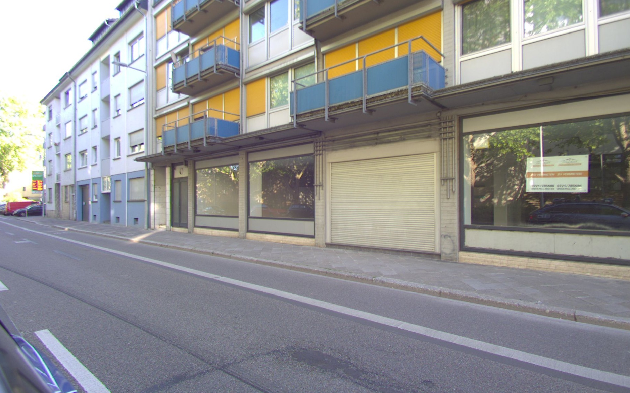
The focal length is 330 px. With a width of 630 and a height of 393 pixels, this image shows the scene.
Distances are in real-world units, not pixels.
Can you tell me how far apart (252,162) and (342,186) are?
14.3 feet

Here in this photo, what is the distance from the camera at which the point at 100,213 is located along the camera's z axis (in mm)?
24349

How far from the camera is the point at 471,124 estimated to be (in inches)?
305

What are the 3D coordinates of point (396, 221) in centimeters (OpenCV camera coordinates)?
(217, 66, 894)

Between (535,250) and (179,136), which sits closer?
(535,250)

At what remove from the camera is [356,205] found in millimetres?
9734

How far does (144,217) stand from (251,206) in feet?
30.4

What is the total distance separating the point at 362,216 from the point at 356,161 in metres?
1.56

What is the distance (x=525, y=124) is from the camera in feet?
23.1

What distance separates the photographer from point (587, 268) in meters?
6.39

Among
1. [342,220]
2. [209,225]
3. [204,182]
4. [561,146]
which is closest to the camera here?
[342,220]

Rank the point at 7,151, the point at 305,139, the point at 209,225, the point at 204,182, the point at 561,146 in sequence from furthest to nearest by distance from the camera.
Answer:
the point at 7,151, the point at 204,182, the point at 209,225, the point at 561,146, the point at 305,139

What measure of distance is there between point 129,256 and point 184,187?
6.71 m

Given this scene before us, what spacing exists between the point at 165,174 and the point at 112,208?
6.89 metres

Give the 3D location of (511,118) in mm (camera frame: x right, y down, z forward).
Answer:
(4187, -1625, 7230)

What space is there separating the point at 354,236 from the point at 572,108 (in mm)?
5731

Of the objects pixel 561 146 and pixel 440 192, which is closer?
pixel 440 192

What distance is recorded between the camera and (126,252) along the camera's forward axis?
435 inches

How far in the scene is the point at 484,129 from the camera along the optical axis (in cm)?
756

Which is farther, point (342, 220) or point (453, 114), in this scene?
point (342, 220)

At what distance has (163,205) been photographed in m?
18.6

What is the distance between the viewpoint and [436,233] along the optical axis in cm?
826

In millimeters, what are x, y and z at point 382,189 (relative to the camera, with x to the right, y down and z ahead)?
(1852, -191, 9245)
